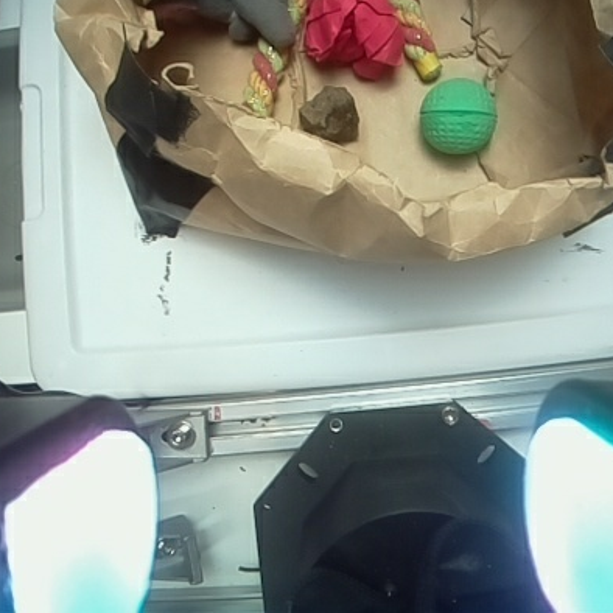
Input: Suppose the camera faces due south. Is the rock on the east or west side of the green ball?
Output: east
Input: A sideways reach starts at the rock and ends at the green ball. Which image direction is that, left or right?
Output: right
